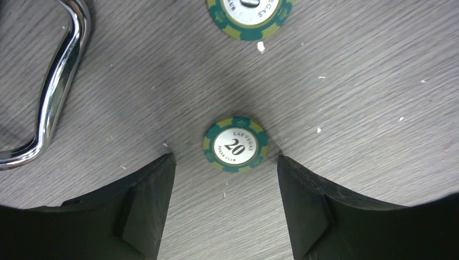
> How far off are the gripper fingertips from the silver handle at (14, 157)? Roughly is fine.
0.12 meters in a straight line.
> Is the green-rimmed round poker chip at (235, 145) less than 0.03 meters from where the fingers end? Reply YES or NO.
YES
